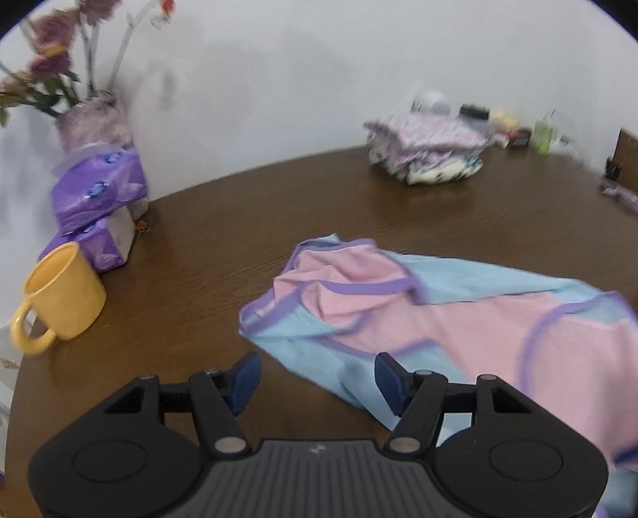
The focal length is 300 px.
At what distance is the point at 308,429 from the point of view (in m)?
0.18

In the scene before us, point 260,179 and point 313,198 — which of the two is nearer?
point 313,198

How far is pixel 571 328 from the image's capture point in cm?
20.4

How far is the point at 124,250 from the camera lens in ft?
1.13

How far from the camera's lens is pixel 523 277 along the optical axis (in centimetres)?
25.7

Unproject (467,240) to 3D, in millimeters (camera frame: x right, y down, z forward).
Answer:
(176, -57, 318)

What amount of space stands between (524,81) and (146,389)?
113.0 centimetres

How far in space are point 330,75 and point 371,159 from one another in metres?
0.21

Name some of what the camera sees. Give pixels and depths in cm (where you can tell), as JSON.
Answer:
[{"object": "brown wooden table", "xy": [219, 255], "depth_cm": 33.7}, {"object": "yellow mug", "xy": [60, 295]}]

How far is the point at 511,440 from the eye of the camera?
0.174 ft

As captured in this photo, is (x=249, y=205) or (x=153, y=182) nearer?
(x=249, y=205)

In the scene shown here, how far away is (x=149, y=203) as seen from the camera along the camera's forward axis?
0.50 m

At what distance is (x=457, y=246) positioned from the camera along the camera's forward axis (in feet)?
1.02

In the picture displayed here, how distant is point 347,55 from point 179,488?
677 millimetres

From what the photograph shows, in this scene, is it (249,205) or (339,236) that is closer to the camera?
(339,236)

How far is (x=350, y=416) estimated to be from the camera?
0.611ft

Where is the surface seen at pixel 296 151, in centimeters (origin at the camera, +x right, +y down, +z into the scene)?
(-4.4, -28.7, 57.6)

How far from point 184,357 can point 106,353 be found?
0.10 meters
